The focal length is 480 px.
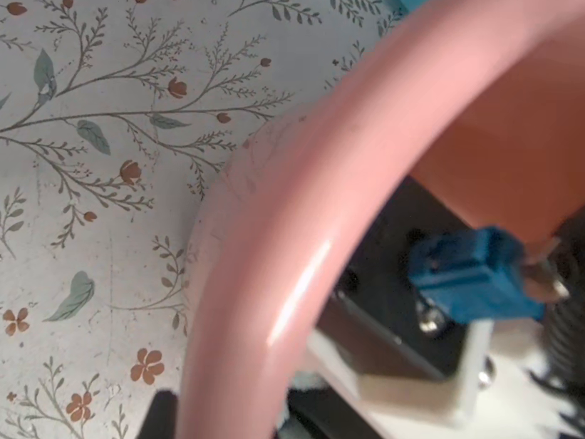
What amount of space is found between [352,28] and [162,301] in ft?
0.653

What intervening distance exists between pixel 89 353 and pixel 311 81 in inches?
7.55

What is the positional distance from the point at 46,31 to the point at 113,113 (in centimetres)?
5.6

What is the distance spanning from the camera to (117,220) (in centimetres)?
24.4

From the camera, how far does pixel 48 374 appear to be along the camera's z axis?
0.226 metres

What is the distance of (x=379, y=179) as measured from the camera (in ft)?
0.225

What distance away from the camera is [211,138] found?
10.56 inches

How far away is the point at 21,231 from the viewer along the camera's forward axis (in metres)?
0.223

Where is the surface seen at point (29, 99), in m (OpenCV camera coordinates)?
(-0.138, -0.058, 0.227)

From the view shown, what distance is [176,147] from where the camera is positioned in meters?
0.259

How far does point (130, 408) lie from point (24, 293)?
7.4 cm

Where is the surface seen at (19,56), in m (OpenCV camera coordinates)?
(-0.145, -0.080, 0.226)

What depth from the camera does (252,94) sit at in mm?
280

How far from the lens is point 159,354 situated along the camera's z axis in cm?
25.0

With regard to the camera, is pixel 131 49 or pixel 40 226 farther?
pixel 131 49

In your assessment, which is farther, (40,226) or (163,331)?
(163,331)

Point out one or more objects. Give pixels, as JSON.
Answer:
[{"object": "round pink plastic bucket", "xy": [261, 272]}]
